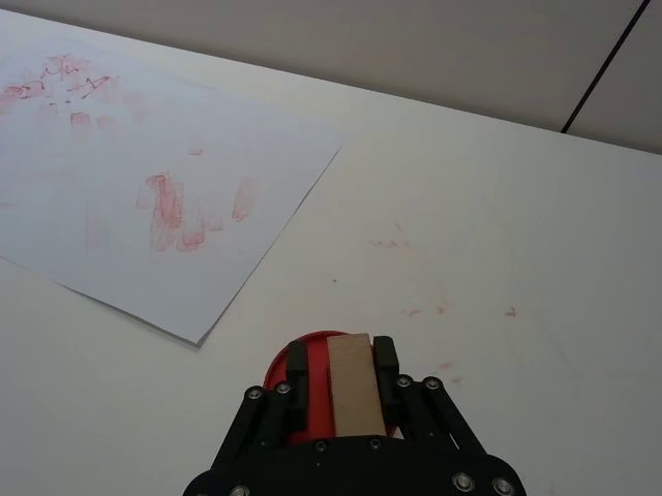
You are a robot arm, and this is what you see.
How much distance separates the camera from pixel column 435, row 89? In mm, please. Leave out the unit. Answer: 380
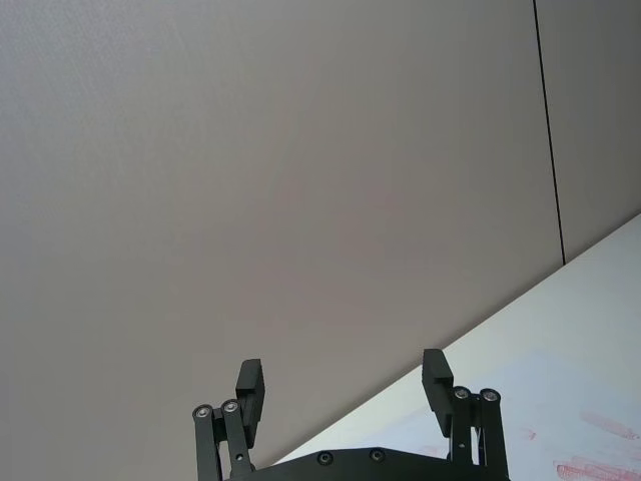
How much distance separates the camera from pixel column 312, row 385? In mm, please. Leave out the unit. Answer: 390
